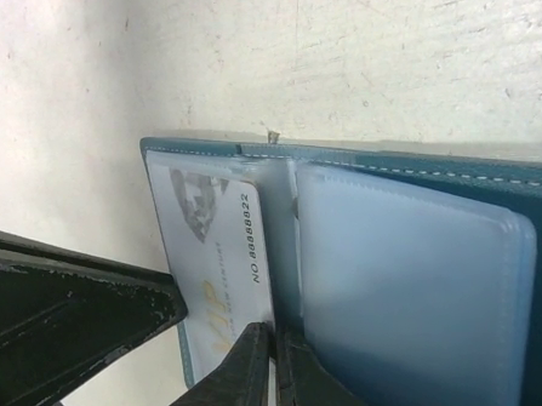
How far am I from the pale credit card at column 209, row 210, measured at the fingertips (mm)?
approx 40 millimeters
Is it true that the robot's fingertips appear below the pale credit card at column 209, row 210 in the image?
yes
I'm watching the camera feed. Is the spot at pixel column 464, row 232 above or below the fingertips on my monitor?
above
